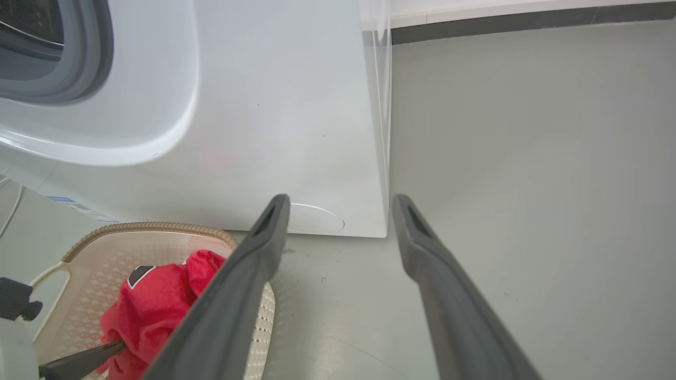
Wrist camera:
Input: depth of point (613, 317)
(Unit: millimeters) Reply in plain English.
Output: The estimated depth of point (613, 317) from the camera is 309 millimeters.
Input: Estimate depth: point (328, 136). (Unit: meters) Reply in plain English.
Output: The range from the camera to point (328, 136) is 0.217 meters.
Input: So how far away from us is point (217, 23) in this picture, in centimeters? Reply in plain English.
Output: In this image, the depth of point (217, 23) is roughly 14.5 centimeters.
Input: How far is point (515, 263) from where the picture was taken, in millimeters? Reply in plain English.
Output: Point (515, 263) appears at a camera distance of 371 millimeters.
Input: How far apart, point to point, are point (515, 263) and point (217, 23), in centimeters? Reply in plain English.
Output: The distance separating point (515, 263) and point (217, 23) is roughly 45.0 centimeters.
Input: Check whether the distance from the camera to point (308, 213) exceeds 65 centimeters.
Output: no
